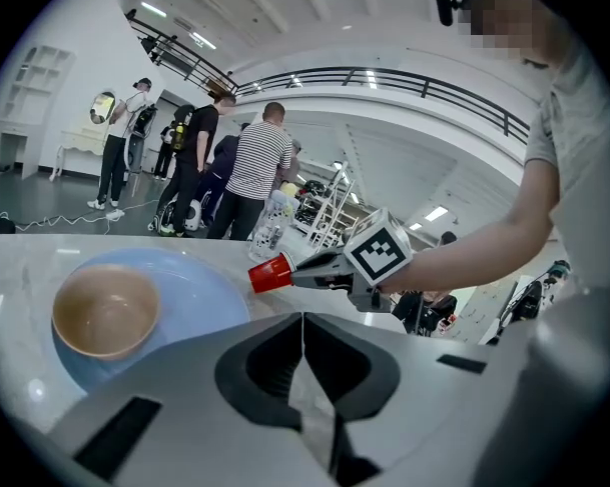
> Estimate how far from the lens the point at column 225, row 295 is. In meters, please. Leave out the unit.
0.22
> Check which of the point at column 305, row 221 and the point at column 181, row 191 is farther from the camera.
point at column 305, row 221
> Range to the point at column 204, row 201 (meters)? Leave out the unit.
2.17
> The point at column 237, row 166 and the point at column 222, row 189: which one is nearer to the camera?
point at column 237, row 166
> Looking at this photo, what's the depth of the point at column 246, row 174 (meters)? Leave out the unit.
1.09
